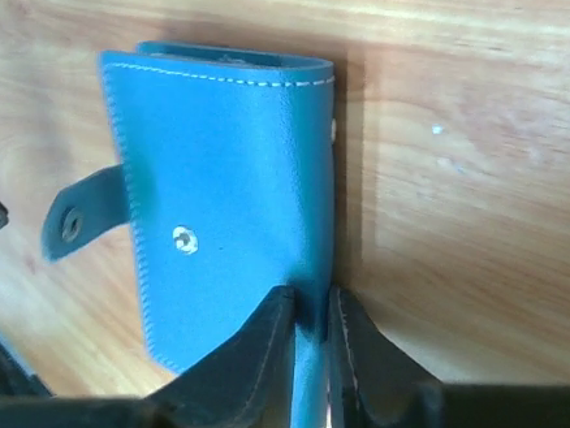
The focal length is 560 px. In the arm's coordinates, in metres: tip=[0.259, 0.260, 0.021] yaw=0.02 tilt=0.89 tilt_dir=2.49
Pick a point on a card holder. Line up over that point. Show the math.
Card holder: pixel (219, 185)
Where the gripper would land: (319, 288)
Gap right in the image ≈ -0.016 m
Gap up in the image ≈ 0.030 m
Image right, in the arm's axes = (cos(yaw), sin(yaw)) = (cos(0.02), sin(0.02)) = (1.000, 0.020)
Image up, in the arm's axes = (-sin(yaw), cos(yaw)) = (-0.020, 1.000)
Move = gap right · image right + gap up · image up = -0.016 · (1.000, 0.020) + 0.030 · (-0.020, 1.000) = (-0.017, 0.030) m
Goal = tip + move = (0.259, 0.260) + (-0.017, 0.030) = (0.242, 0.290) m
Distance to move = √((-0.017)² + 0.030²) = 0.034 m
Lined up before the move (within 0.02 m)? 0.034 ≥ 0.02, so no
